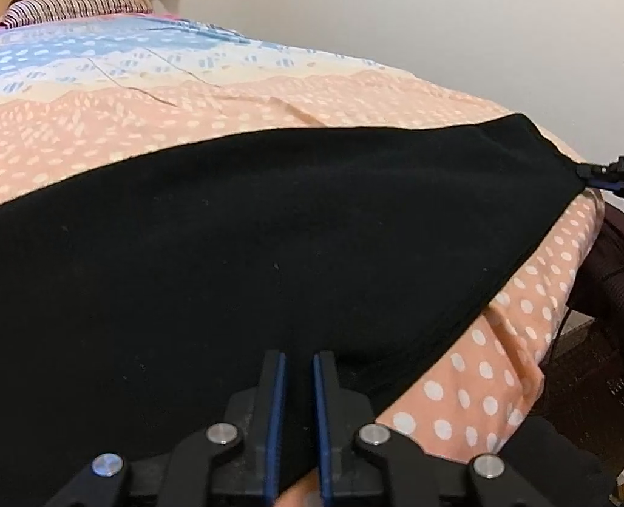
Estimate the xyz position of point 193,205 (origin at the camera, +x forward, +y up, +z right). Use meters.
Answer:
(0.157, 0.021, -0.052)

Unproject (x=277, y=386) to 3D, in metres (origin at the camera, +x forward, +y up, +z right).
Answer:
(0.099, -0.037, -0.009)

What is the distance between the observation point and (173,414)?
0.320 ft

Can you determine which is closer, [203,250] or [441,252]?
[203,250]

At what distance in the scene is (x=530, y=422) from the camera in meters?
0.239

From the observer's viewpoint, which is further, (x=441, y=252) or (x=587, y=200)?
(x=587, y=200)

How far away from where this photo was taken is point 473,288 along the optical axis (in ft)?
0.619

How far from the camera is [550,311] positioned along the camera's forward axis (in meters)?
0.225

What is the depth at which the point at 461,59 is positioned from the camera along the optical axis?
1.168 metres

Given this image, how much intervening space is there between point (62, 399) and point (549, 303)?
28.7 centimetres

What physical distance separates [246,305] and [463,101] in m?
0.498

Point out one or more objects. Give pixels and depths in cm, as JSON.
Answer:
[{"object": "striped pillow", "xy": [67, 5], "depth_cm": 95.3}]

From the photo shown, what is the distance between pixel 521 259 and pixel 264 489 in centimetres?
24.1

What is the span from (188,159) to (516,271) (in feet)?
0.730

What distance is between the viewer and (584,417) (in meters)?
0.437

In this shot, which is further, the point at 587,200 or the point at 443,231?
the point at 587,200

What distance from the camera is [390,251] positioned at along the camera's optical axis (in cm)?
17.9

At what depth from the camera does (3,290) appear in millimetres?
99
